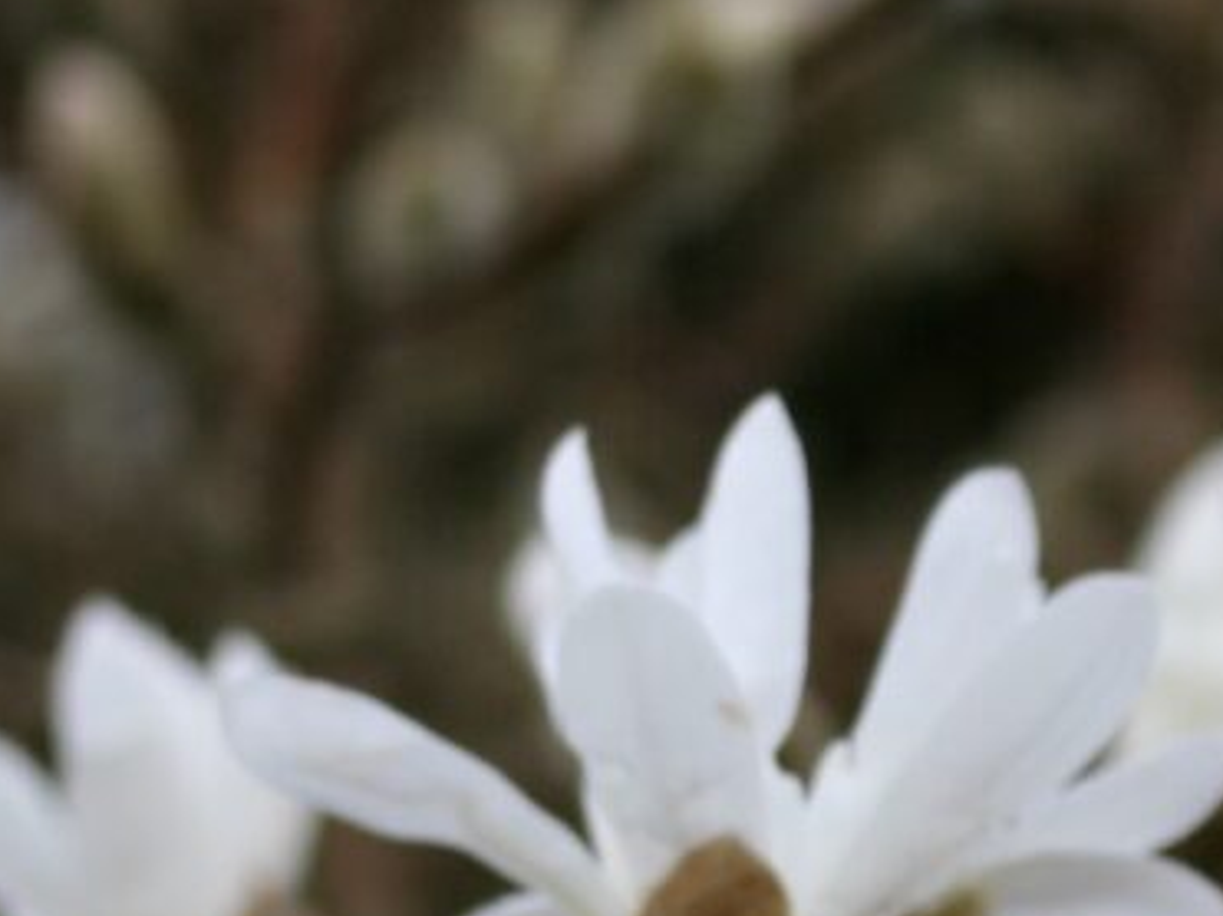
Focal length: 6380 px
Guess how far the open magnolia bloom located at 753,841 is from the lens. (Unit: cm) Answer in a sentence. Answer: In this image, the depth of the open magnolia bloom located at 753,841 is roughly 54.6 centimetres.
